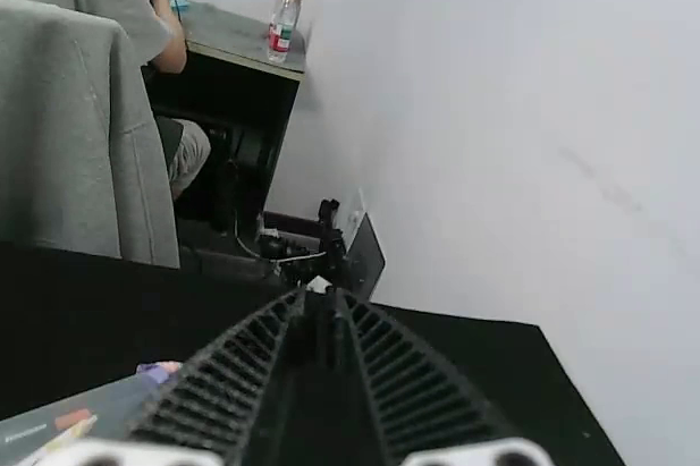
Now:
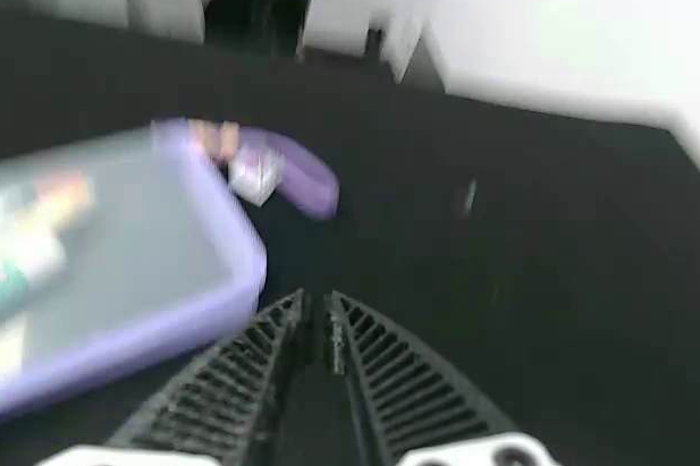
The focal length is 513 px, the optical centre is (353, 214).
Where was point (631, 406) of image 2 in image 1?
out of view
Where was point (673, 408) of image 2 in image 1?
out of view
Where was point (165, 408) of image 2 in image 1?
on the gripper
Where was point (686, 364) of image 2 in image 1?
out of view
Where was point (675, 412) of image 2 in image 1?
out of view
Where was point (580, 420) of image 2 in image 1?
out of view
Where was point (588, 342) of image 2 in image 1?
out of view
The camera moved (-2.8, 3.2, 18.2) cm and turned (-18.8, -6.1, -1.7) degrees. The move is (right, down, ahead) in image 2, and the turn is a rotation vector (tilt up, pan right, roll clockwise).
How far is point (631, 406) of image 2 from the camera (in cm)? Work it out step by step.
In image 1: out of view, so can't triangulate
Estimated depth ≈ 30.0 cm
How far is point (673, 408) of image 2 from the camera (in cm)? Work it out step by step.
In image 1: out of view, so can't triangulate
Estimated depth ≈ 30.6 cm
